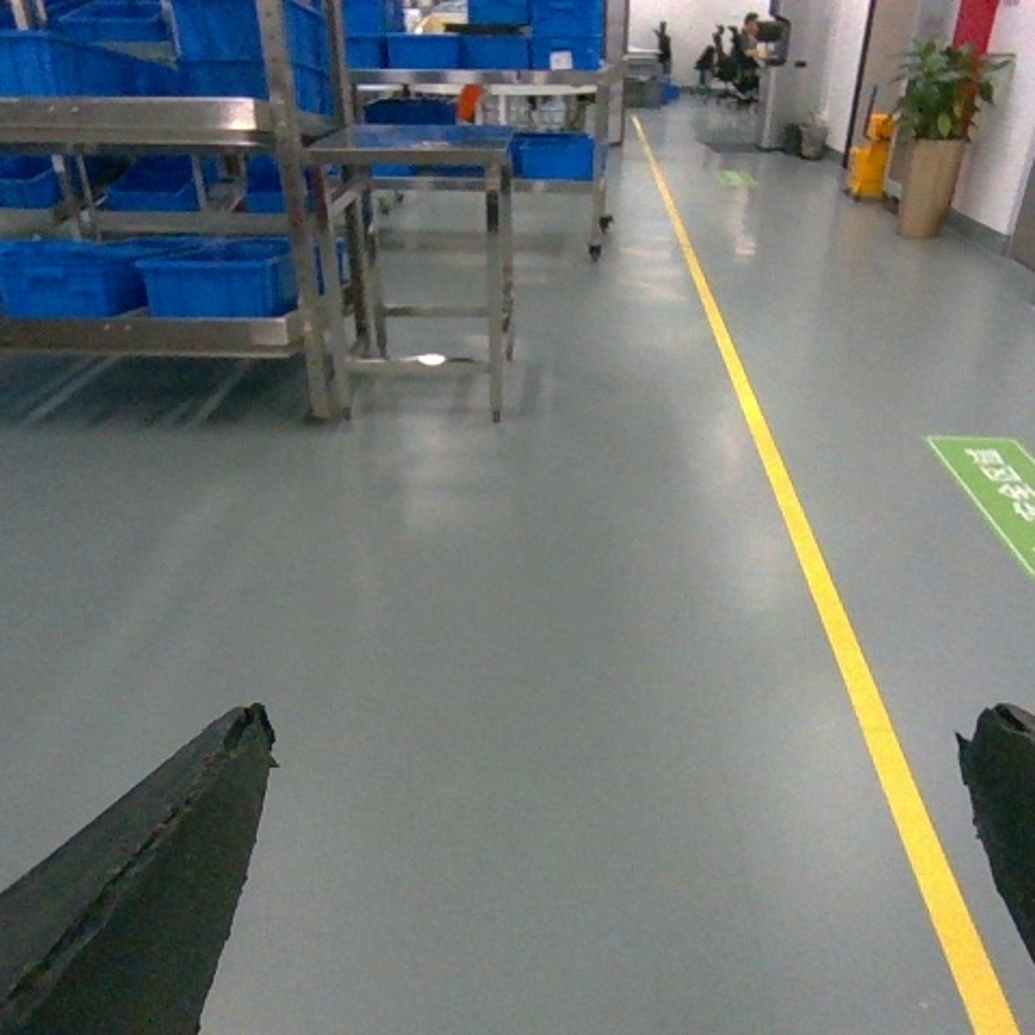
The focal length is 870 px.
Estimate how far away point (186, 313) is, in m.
2.368
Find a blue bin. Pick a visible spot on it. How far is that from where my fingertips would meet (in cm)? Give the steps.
Where the fingertips would meet: pixel (608, 732), depth: about 10.1 cm
Blue bin: pixel (231, 279), depth: about 231.9 cm
Ahead = object depth - fingertip depth = 231.9 - 10.1 = 221.8 cm
Right of the fingertips: about -81.4 cm
Down from the fingertips: about -71.5 cm
Straight-line distance = sqrt(ahead^2 + right^2 + down^2) = sqrt(221.8^2 + (-81.4)^2 + (-71.5)^2) = 246.8 cm
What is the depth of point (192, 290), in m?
2.338
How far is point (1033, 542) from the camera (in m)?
2.075
